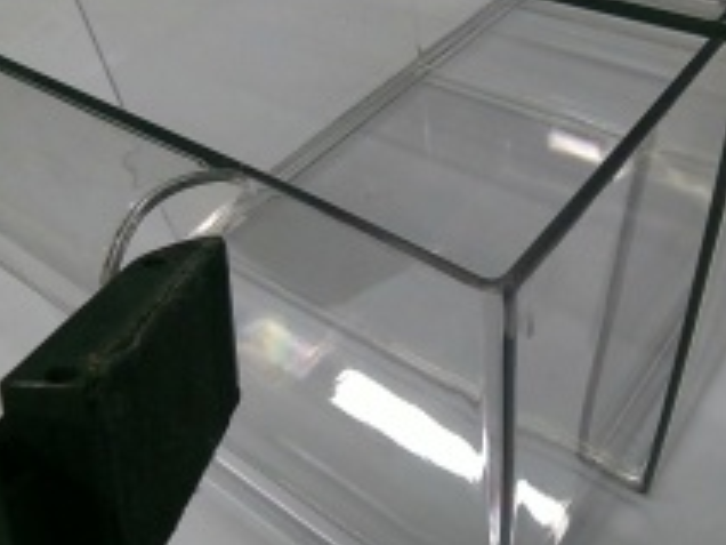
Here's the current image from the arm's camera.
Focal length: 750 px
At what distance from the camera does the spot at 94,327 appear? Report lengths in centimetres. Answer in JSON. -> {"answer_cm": 7.6}
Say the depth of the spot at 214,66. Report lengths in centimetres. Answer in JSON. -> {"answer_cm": 19.3}
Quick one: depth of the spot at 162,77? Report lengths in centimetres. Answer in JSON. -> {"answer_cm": 19.5}
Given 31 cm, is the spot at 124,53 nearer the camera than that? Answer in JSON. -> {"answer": true}
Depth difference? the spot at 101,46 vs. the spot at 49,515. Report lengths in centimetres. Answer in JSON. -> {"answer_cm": 11.6}
